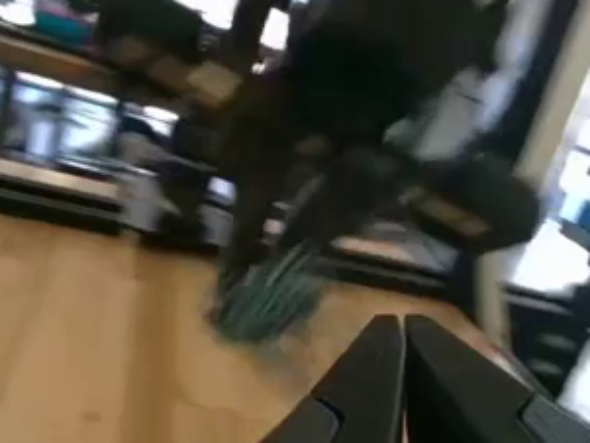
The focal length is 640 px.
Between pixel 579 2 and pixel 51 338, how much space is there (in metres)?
0.646

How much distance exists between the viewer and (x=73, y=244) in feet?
2.182

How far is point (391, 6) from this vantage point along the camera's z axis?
20.7 centimetres

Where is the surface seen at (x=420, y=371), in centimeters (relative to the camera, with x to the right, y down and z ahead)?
(1.7, 2.1, 8.6)

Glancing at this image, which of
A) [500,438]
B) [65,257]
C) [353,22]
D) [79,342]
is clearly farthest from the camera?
[65,257]

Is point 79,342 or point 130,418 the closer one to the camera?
point 130,418

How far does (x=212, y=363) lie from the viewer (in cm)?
51.6

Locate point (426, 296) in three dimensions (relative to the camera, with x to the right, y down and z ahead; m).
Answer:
(0.171, 0.098, 0.808)

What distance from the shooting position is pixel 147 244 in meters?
0.718

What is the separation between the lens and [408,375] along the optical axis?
88mm

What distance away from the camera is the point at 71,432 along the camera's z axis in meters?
0.398

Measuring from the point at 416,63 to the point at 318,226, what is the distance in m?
0.071

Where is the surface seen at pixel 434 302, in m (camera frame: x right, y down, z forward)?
(0.179, 0.104, 0.799)

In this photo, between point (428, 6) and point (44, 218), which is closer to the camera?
point (428, 6)

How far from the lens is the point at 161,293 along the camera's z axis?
0.612 metres

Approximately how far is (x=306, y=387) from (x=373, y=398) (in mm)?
464

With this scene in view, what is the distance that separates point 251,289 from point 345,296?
0.502 m

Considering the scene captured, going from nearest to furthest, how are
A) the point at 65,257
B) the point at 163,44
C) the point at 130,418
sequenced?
1. the point at 163,44
2. the point at 130,418
3. the point at 65,257

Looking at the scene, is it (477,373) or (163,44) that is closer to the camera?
(477,373)

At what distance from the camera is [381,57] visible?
209 mm

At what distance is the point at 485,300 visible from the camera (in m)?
0.763

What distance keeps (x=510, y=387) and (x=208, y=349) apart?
0.479 meters

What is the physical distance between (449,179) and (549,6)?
0.564 metres
